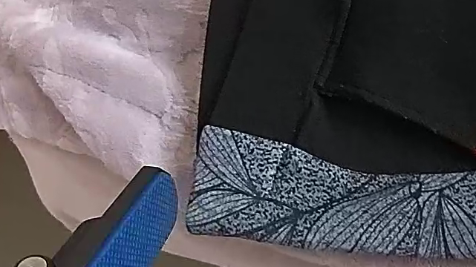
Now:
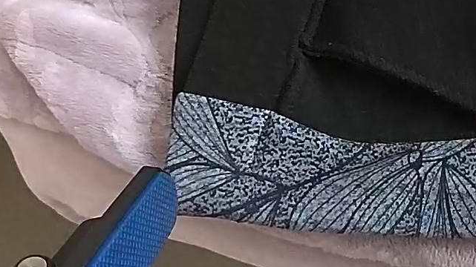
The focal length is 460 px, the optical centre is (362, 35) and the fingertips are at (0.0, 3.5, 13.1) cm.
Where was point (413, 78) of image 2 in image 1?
[415, 117]
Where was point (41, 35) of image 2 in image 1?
[69, 64]
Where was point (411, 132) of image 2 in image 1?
[411, 165]
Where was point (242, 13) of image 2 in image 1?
[263, 55]
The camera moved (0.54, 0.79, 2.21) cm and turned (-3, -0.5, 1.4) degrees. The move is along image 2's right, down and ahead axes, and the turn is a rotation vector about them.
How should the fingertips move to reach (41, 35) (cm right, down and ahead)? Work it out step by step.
In image 1: (69, 64)
Lens distortion: too large to triangulate
Depth ≈ 19.1 cm
Right of the camera ≈ -16.2 cm
Down from the camera ≈ 0.0 cm
From the fingertips = (right, down, depth) − fingertips = (-16.2, 0.0, 19.1) − (0.0, 3.5, 13.1) = (-16.2, -3.5, 6.0) cm
Would the fingertips close on that exact spot? no
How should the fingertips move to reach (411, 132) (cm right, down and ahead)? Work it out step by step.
In image 1: (411, 165)
Lens distortion: small
With the camera's turn undone = (411, 165) rotated by (3, 0.5, -1.4) degrees = (417, 138)
Disparity in x = 417 − 411 = 6 px, too small to triangulate
Depth ≈ 15.9 cm
Right of the camera = (x − centre x) × depth / focal length = (411 − 362) × 15.9 / 460 = 1.7 cm
Down from the camera = (y − centre y) × depth / focal length = (132 − 35) × 15.9 / 460 = 3.4 cm
From the fingertips = (right, down, depth) − fingertips = (1.7, 3.4, 15.9) − (0.0, 3.5, 13.1) = (1.7, -0.1, 2.8) cm
Would the fingertips close on that exact spot? no
